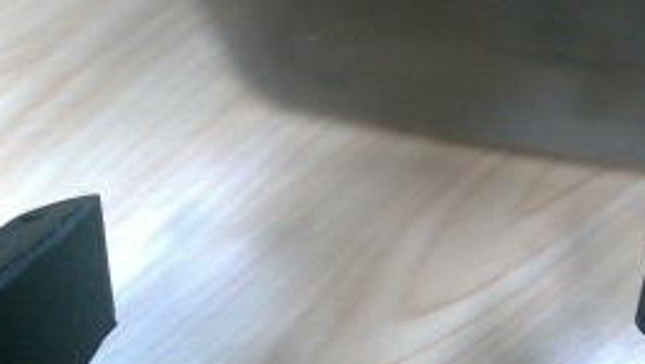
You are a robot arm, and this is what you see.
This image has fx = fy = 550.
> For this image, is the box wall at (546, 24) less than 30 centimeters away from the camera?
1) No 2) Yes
2
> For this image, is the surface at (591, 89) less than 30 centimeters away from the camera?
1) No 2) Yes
2
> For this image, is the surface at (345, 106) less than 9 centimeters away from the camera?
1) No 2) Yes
1
